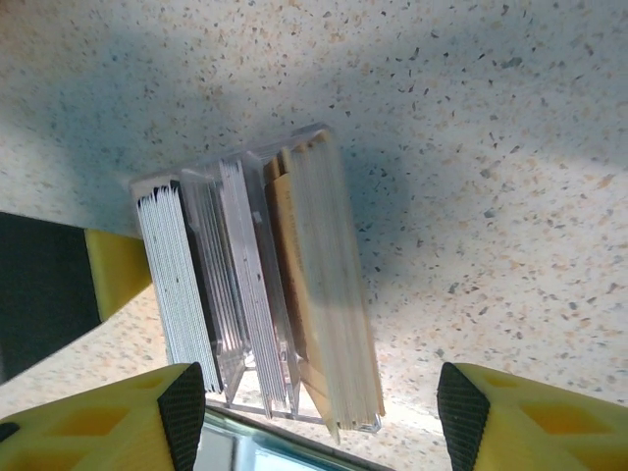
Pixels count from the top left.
What movement along the gripper's own three axes takes its tips to the credit cards at pixel column 324, row 294? Answer: right: 0.1 centimetres, then up: 0.8 centimetres, then forward: 2.6 centimetres
